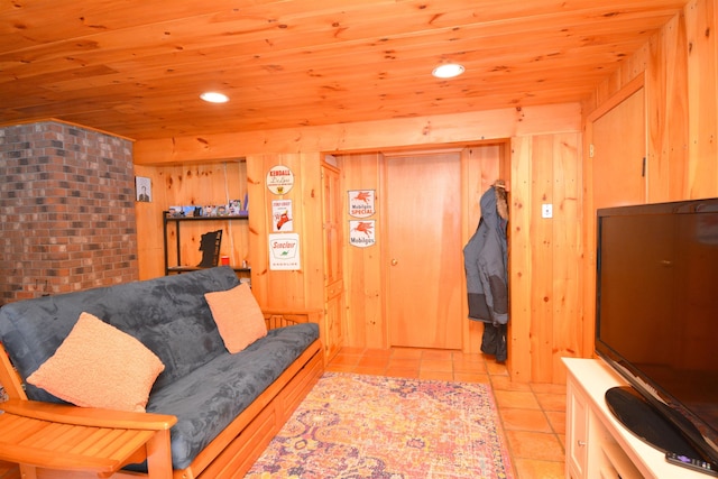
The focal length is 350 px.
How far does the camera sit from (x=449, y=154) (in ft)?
11.3

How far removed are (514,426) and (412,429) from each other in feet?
2.15

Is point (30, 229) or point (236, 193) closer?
point (30, 229)

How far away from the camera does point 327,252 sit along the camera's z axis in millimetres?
3260

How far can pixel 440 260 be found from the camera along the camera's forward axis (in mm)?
3512

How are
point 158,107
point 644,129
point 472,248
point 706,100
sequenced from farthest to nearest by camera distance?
point 472,248
point 158,107
point 644,129
point 706,100

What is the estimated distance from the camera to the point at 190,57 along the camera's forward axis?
5.93 feet

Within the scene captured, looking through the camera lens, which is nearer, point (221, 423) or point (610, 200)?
point (221, 423)

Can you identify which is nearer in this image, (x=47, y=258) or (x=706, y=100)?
(x=706, y=100)

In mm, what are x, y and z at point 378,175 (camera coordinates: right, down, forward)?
(200, -650, 3549)

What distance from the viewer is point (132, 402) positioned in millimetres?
1494

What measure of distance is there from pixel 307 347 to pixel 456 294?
5.25 ft

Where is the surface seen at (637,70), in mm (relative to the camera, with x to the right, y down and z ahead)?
(1482, -901, 1855)

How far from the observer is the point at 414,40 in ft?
5.57

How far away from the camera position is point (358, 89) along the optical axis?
230 centimetres

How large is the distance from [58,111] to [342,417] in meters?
2.98

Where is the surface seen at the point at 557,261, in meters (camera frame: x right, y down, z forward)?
(1.56, 0.18, 2.76)

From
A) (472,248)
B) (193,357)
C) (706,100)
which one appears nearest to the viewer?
(706,100)

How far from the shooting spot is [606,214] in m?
1.59

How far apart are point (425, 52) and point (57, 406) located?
7.63ft

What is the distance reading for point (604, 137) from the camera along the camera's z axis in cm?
231

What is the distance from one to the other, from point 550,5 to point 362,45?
820 millimetres

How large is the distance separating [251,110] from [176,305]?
1526 mm
